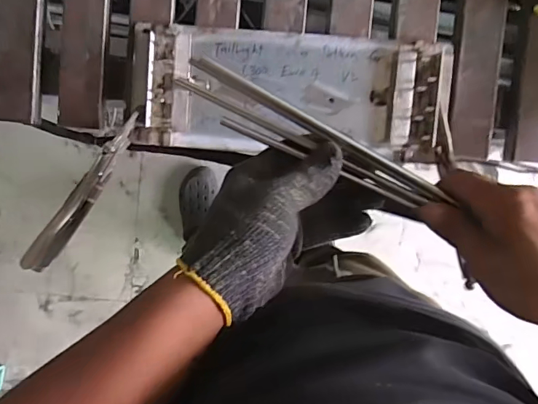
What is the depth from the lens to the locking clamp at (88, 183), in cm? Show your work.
Edge pixels: (139, 112), (24, 270)
Real size parallel to the image plane: about 21.4 cm
Apparent size = sqrt((139 - 24)^2 + (270 - 112)^2) = 195 px
Focal length: about 460 px
Distance from the camera = focal length * real size / apparent size = 460 * 21.4 / 195 = 50.5 cm
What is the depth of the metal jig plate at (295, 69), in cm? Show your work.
Edge pixels: (132, 83), (449, 103)
Real size parallel to the image plane: about 36.3 cm
Apparent size = sqrt((449 - 132)^2 + (103 - 83)^2) = 318 px
Distance from the camera = focal length * real size / apparent size = 460 * 36.3 / 318 = 52.5 cm
